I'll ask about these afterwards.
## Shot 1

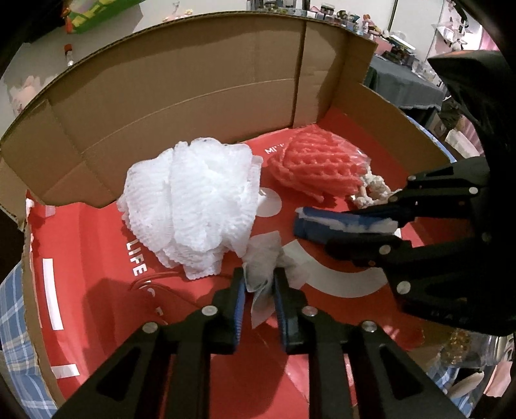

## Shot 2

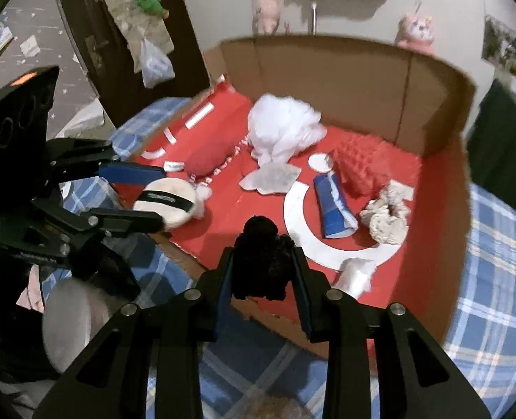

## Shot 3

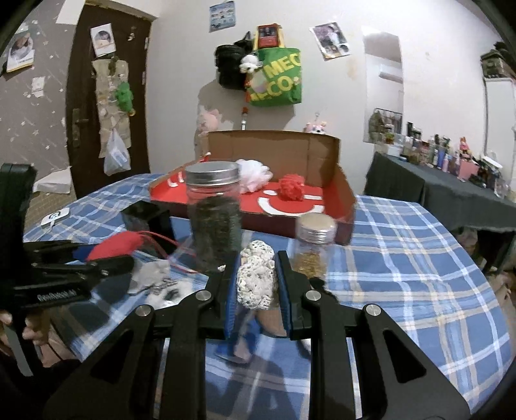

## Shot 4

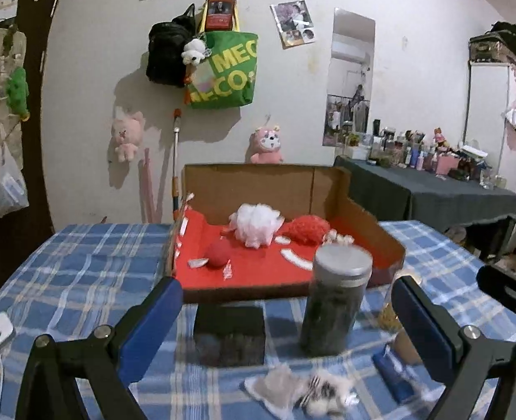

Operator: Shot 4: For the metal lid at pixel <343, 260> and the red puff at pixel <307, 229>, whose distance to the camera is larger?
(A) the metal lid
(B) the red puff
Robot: (B)
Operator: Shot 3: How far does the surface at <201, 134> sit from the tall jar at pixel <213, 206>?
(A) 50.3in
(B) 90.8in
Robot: (A)
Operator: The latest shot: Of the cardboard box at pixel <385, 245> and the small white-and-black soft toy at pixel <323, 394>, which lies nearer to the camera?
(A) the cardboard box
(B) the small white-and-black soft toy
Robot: (B)
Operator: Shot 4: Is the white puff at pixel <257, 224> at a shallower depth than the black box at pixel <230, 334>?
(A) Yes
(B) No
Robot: (B)
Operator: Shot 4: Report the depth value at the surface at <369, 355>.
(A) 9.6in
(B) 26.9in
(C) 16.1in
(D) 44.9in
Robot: (A)
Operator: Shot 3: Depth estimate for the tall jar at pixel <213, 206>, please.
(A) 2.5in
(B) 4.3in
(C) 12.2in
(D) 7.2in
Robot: (D)
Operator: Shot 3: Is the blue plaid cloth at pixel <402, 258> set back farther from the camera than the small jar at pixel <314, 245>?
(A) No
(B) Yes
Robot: (B)
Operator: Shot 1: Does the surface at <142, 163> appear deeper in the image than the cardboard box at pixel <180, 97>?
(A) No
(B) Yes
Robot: (A)
